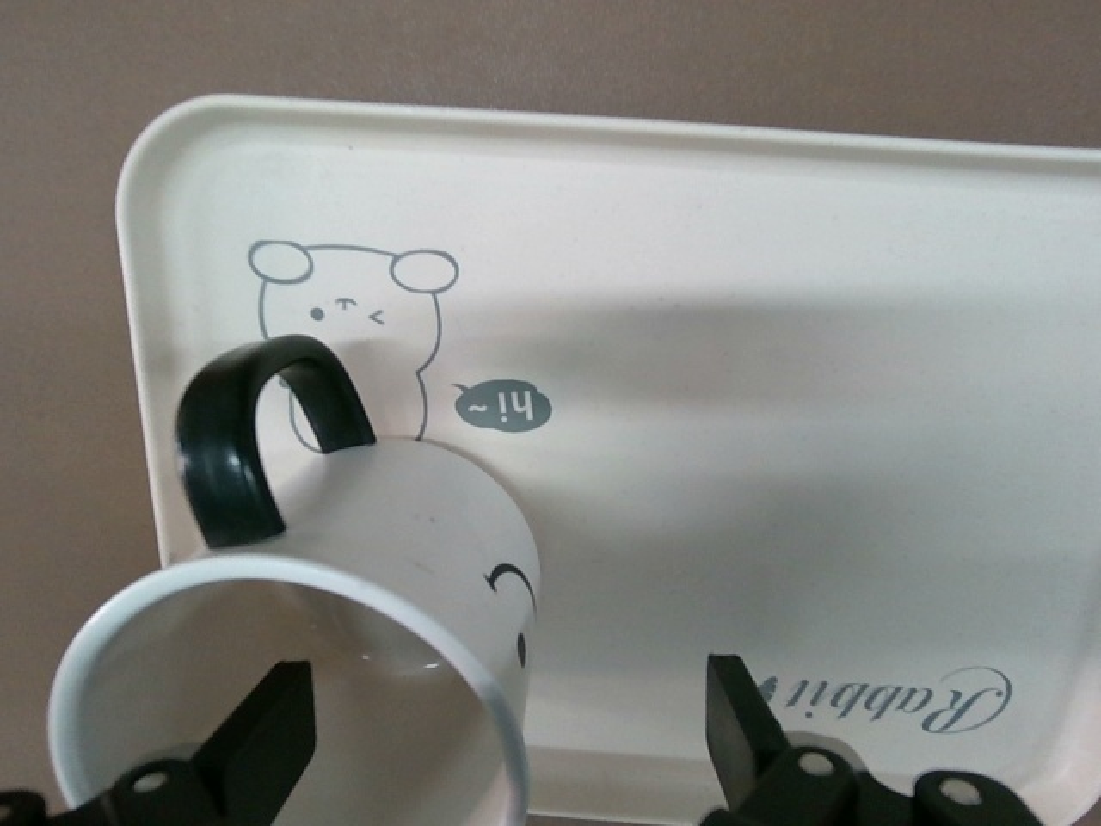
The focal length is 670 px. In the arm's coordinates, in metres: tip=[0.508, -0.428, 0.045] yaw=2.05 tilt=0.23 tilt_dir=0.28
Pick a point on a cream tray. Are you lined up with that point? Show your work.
Cream tray: pixel (775, 345)
Spot straight below the gripper: (514, 672)
Gap right in the picture ≈ 0.072 m
Gap up in the picture ≈ 0.071 m
Picture right, in the arm's axes = (cos(yaw), sin(yaw)) = (cos(2.05), sin(2.05)) = (-0.461, 0.887)
Picture up, in the arm's axes = (-sin(yaw), cos(yaw)) = (-0.887, -0.461)
Move = gap right × picture right + gap up × picture up = 0.072 × (-0.461, 0.887) + 0.071 × (-0.887, -0.461) = (-0.096, 0.031) m
New position = tip + move = (0.508, -0.428) + (-0.096, 0.031) = (0.412, -0.397) m
Length of the move = √((-0.096)² + 0.031²) = 0.101 m
Lined up (within 0.02 m)? 0.101 ≥ 0.02, so no
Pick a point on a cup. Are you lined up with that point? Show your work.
Cup: pixel (344, 585)
Spot straight below the gripper: (514, 672)
Gap right in the picture ≈ -0.025 m
Gap up in the picture ≈ 0.045 m
Picture right, in the arm's axes = (cos(yaw), sin(yaw)) = (cos(2.05), sin(2.05)) = (-0.461, 0.887)
Picture up, in the arm's axes = (-sin(yaw), cos(yaw)) = (-0.887, -0.461)
Move = gap right × picture right + gap up × picture up = -0.025 × (-0.461, 0.887) + 0.045 × (-0.887, -0.461) = (-0.028, -0.043) m
New position = tip + move = (0.508, -0.428) + (-0.028, -0.043) = (0.480, -0.471) m
Length of the move = √((-0.028)² + (-0.043)²) = 0.051 m
Lined up (within 0.02 m)? 0.051 ≥ 0.02, so no
